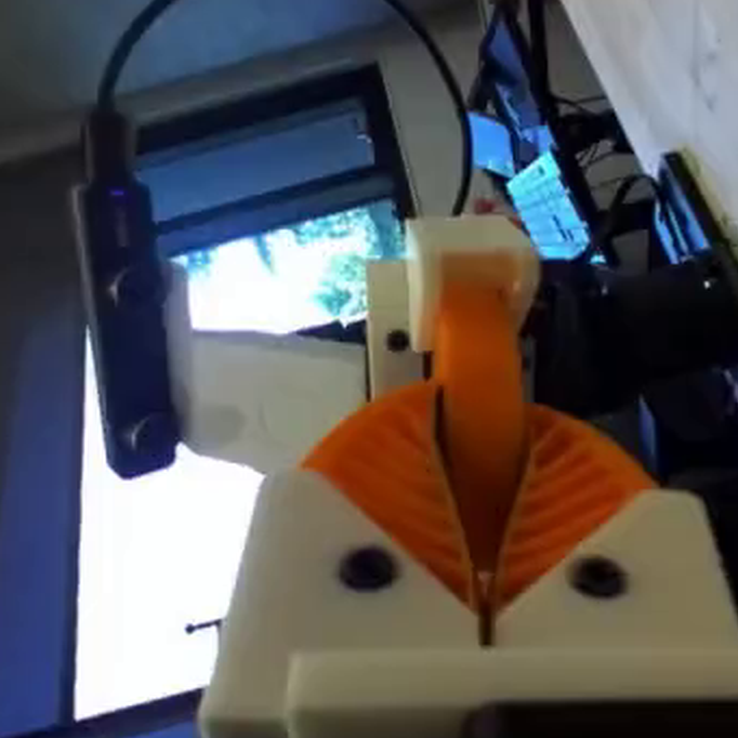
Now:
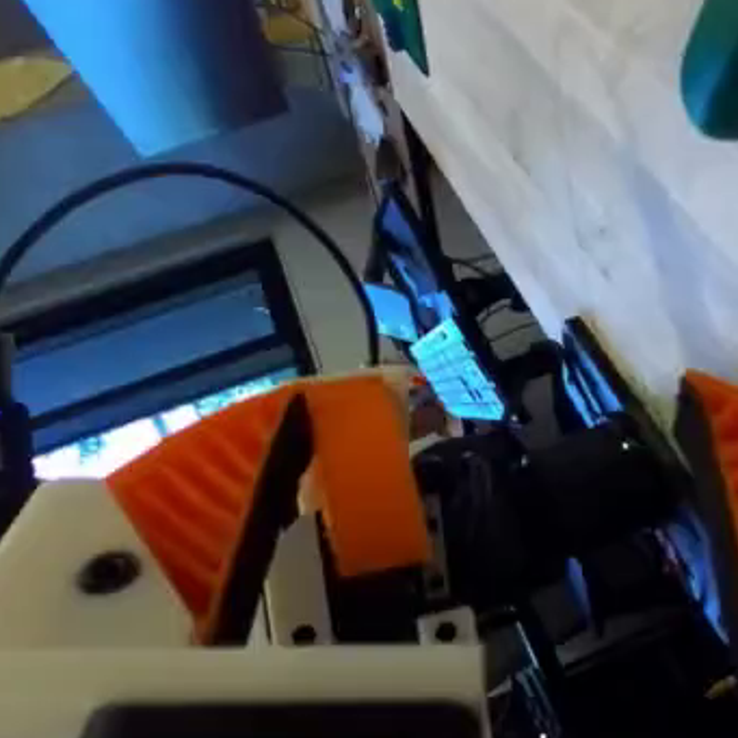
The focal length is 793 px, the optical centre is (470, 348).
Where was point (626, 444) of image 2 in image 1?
[708, 283]
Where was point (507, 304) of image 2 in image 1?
[609, 145]
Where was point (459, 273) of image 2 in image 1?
[564, 110]
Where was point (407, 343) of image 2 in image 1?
[504, 178]
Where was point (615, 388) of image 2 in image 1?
[705, 226]
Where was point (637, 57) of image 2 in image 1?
out of view
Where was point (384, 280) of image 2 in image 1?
[486, 109]
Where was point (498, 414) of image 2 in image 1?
[587, 254]
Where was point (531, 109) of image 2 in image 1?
out of view
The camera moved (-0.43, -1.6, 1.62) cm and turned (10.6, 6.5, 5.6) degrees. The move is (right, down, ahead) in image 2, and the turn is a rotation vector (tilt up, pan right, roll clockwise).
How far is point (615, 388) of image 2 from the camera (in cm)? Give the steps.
Match in image 1: (705, 226)
Lens distortion: small
Without the rotation = (705, 226) rotated by (-10.6, -6.5, -5.6) degrees = (602, 358)
Parallax in y = 358 - 388 = -30 px
Pixels from centre = 358 - 348 = 10 px
Depth = (focal length × move down - pixels from centre × move ahead) / parallax = (793 × (-1.6) - 10 × 1.62) / (-30) = (-1268.8 - 16.2) / (-30) = -1285 / (-30) = 42.8 cm
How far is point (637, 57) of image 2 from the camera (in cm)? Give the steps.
Match in image 1: out of view, so can't triangulate
Depth ≈ 30.2 cm
